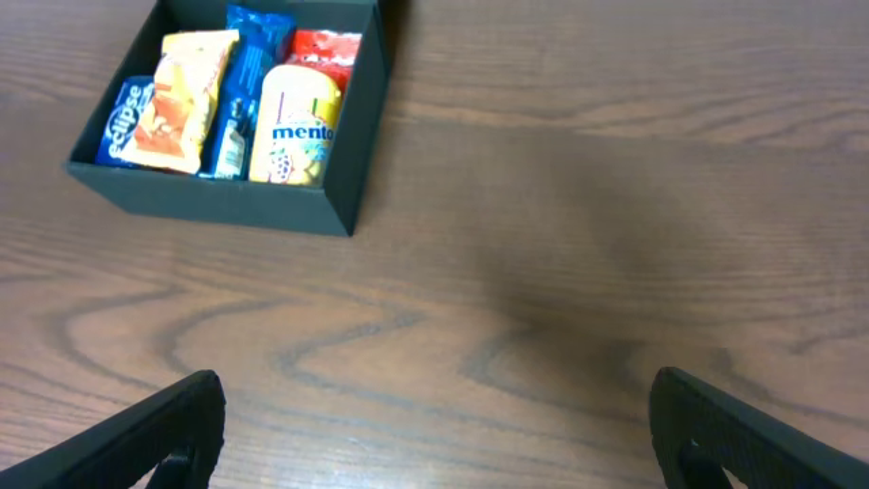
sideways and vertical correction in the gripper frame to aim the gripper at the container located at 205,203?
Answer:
left: 0.171 m, then down: 0.039 m
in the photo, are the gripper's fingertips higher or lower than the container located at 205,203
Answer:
lower
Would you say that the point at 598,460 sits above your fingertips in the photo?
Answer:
no
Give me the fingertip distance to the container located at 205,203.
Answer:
0.298 m
